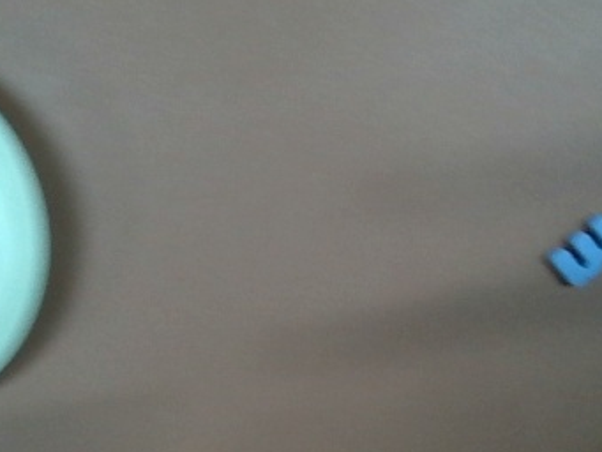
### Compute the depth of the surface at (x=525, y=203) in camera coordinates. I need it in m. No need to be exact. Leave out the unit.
0.38

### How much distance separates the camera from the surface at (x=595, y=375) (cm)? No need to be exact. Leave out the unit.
39

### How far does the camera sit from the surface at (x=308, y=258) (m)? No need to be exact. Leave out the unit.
0.37

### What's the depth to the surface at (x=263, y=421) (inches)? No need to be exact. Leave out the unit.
15

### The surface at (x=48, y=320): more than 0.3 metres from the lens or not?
yes

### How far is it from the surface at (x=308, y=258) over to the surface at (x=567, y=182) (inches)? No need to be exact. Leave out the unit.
6

